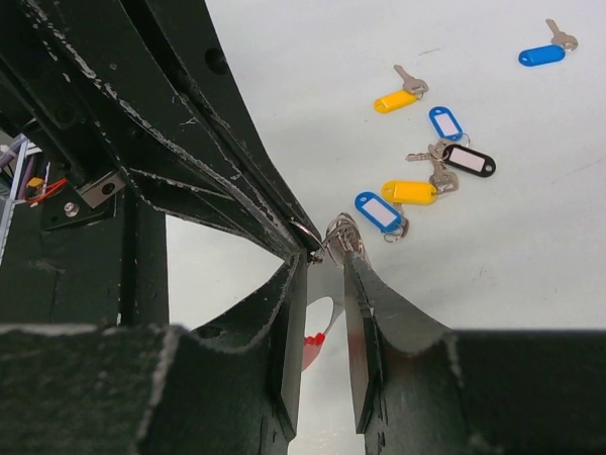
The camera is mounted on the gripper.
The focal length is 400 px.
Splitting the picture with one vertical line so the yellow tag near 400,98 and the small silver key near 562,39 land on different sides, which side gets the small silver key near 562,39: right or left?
right
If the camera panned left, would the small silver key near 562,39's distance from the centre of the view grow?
yes
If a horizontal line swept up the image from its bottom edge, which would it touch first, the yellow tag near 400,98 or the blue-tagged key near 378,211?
the blue-tagged key
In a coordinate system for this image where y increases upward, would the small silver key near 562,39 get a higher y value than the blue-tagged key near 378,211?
yes
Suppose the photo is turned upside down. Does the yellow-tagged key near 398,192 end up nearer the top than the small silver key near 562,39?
yes
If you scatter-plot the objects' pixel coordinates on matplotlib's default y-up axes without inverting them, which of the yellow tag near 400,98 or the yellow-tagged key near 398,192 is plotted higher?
the yellow-tagged key
